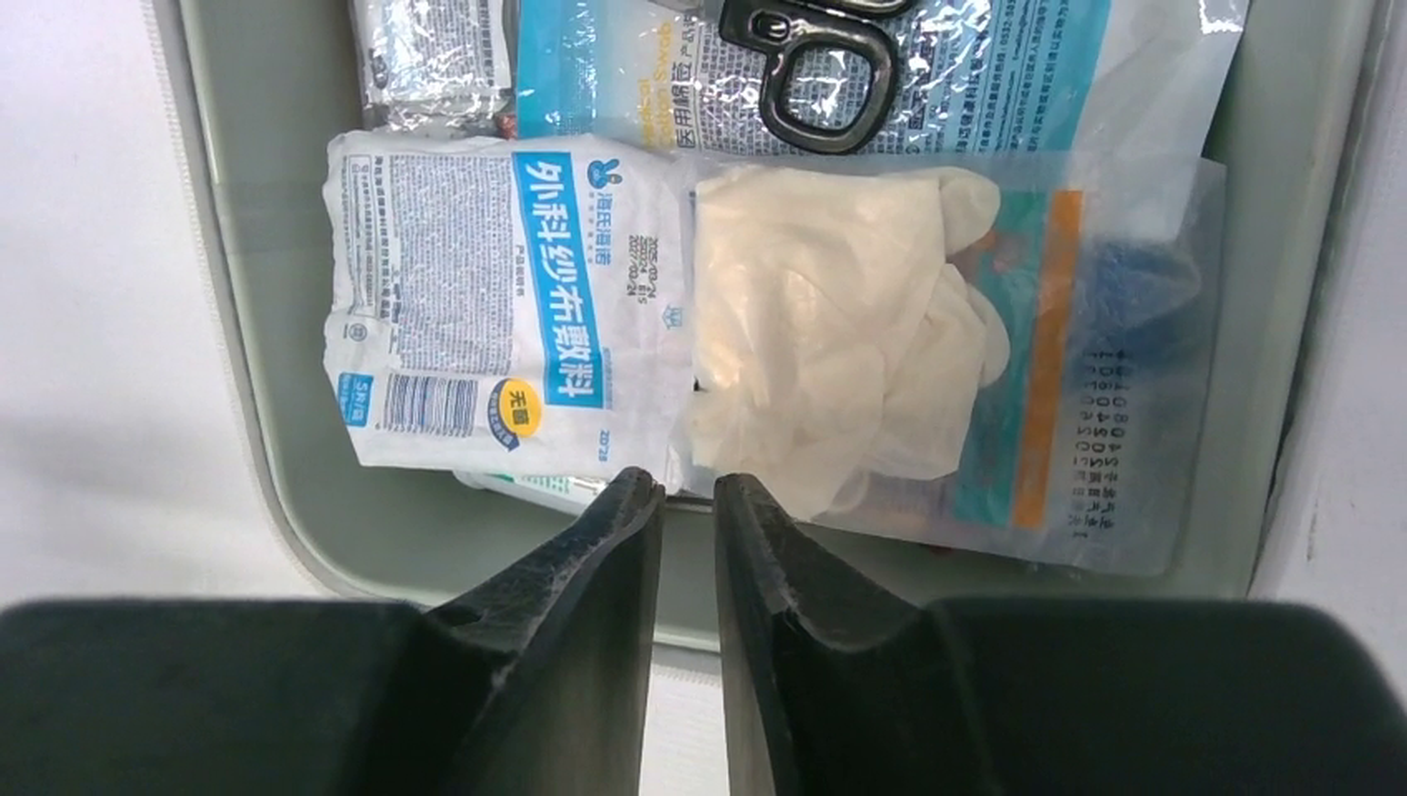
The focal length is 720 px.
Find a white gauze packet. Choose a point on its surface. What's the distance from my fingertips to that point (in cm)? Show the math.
Where the fingertips would meet: at (686, 483), depth ~ 14.9 cm
White gauze packet: at (510, 349), depth ~ 20.5 cm
Forward = object depth - fingertip depth = 20.5 - 14.9 = 5.6 cm
Right of the fingertips ~ -5.1 cm
Down from the fingertips ~ -3.1 cm
Total distance = sqrt(forward**2 + right**2 + down**2) = sqrt(5.6**2 + (-5.1)**2 + (-3.1)**2) = 8.2 cm
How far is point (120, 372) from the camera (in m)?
0.336
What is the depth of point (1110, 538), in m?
0.165
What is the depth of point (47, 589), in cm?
40.0
